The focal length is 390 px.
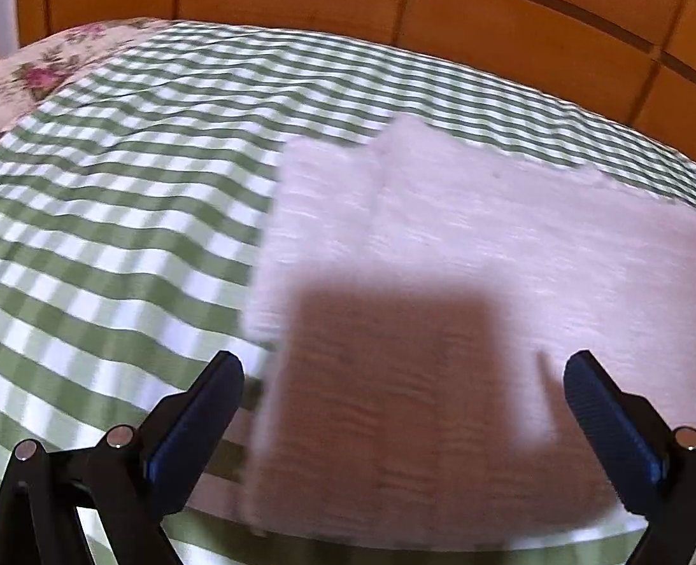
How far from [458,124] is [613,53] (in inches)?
14.14

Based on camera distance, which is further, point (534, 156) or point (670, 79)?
point (670, 79)

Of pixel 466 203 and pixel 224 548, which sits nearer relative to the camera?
pixel 224 548

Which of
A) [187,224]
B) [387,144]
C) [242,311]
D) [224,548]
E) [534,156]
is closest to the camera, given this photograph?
[224,548]

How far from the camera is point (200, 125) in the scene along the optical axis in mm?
270

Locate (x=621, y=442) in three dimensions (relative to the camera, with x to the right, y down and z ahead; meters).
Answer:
(0.062, 0.040, 0.070)

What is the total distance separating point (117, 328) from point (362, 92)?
310mm

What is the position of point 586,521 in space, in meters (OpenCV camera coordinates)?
(0.088, 0.098, 0.111)

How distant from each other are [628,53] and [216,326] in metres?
0.647

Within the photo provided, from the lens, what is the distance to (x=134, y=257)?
0.175m

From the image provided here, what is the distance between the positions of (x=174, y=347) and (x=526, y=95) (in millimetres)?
468

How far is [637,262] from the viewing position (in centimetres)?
18.9

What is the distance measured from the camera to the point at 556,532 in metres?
0.111

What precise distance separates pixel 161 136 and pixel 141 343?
0.175m

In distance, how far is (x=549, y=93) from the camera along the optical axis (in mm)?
495

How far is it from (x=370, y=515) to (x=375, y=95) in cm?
35.4

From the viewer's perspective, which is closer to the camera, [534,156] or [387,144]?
[387,144]

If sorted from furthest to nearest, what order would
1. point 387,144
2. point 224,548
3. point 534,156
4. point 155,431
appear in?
point 534,156 > point 387,144 > point 224,548 > point 155,431

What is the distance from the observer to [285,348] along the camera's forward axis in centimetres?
15.3

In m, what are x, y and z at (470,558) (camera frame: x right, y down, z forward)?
(0.039, 0.100, 0.109)

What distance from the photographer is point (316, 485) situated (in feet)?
0.400

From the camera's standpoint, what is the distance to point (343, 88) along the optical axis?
1.155 ft

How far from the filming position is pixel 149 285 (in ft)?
0.544
